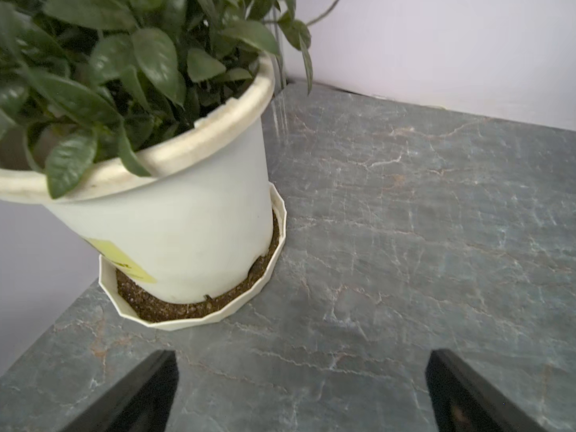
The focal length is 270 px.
Question: The gripper should point straight at the potted plant. How far must it move in each in-plane direction?
A) left 3 inches, up 3 inches
B) left 3 inches, down 3 inches
C) right 3 inches, up 3 inches
D) right 3 inches, down 3 inches
Answer: A

